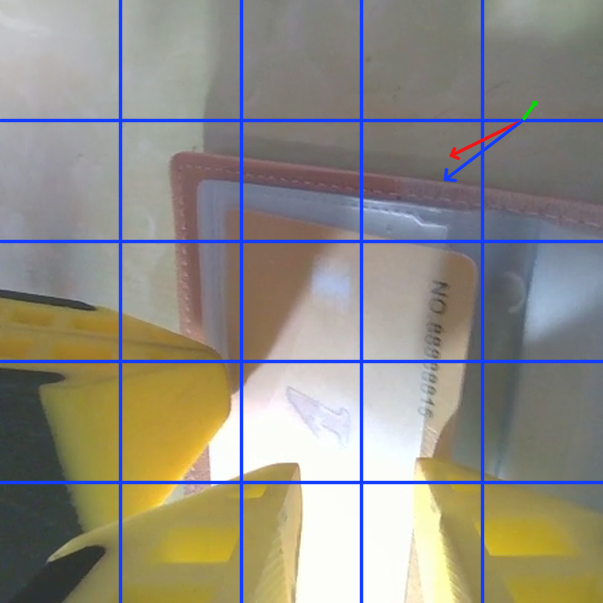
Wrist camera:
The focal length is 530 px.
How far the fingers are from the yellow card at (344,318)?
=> 3.0cm
